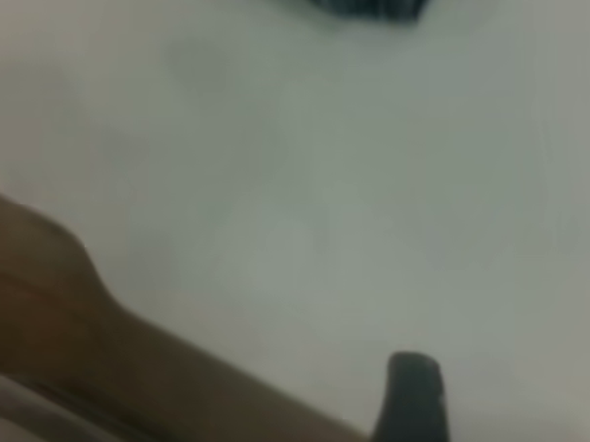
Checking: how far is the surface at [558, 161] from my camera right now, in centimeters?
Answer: 44.5 cm
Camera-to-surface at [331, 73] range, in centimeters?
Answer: 46.3 cm
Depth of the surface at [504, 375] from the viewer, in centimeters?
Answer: 42.3 cm
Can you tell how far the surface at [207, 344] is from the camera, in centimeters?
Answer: 43.3 cm
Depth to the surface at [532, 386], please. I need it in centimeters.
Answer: 42.1 cm
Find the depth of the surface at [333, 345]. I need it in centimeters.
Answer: 43.0 cm
